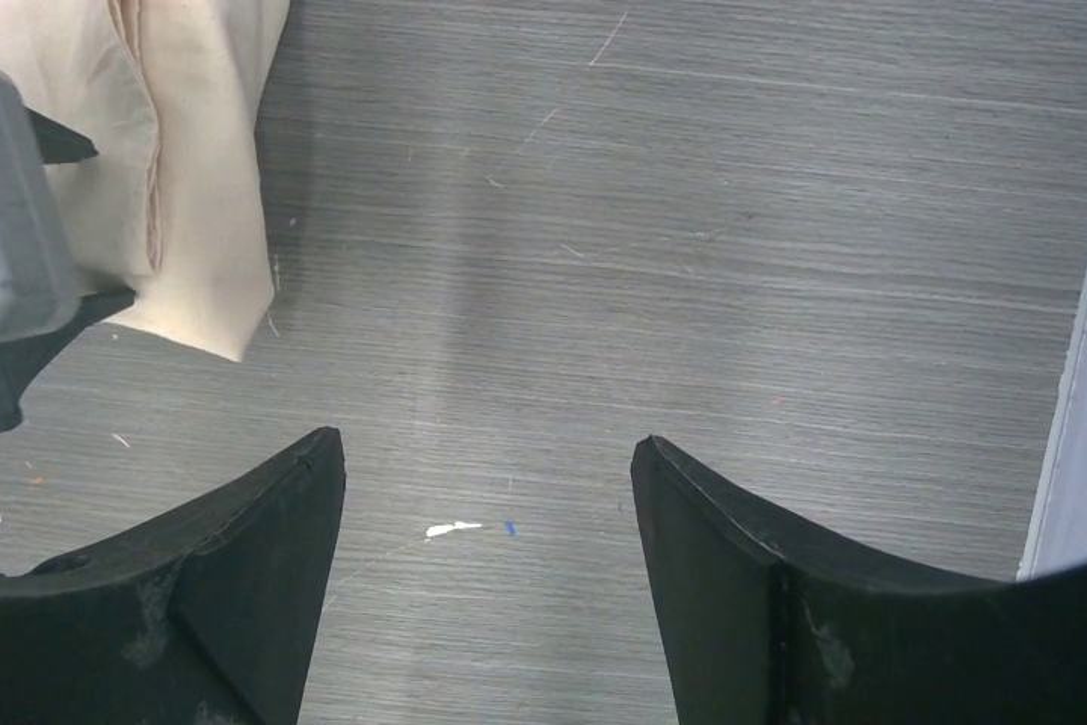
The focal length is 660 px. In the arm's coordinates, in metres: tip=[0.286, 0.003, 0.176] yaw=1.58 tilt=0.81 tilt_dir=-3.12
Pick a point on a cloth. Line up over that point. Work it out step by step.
Cloth: at (141, 71)
Going straight down, the gripper lands at: (495, 386)
Gap right in the image: about -0.119 m
Gap up in the image: about 0.113 m
Image right, in the arm's axes = (cos(yaw), sin(yaw)) = (cos(1.58), sin(1.58)) = (-0.009, 1.000)
Image up, in the arm's axes = (-sin(yaw), cos(yaw)) = (-1.000, -0.009)
Move = gap right * image right + gap up * image up = -0.119 * (-0.009, 1.000) + 0.113 * (-1.000, -0.009) = (-0.112, -0.120) m
Goal = tip + move = (0.286, 0.003) + (-0.112, -0.120) = (0.174, -0.117) m
Length of the move = sqrt((-0.112)^2 + (-0.120)^2) = 0.164 m
Lined up to begin with (within 0.02 m)? 0.164 >= 0.02, so no
